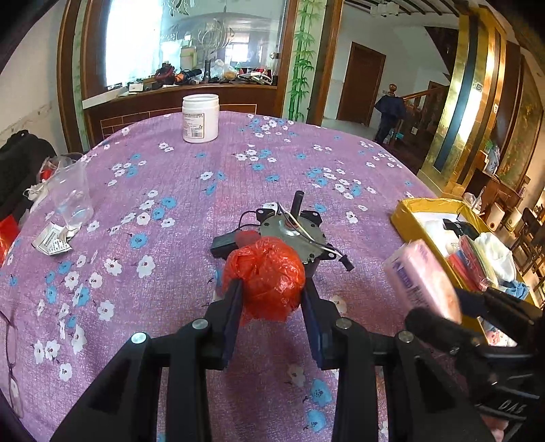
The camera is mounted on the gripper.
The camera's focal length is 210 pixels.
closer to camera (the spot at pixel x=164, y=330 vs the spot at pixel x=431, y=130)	The spot at pixel x=164, y=330.
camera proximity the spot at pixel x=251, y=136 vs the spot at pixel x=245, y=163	The spot at pixel x=245, y=163.
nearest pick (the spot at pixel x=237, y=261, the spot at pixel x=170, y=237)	The spot at pixel x=237, y=261.
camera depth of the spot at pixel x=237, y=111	101.3 centimetres.
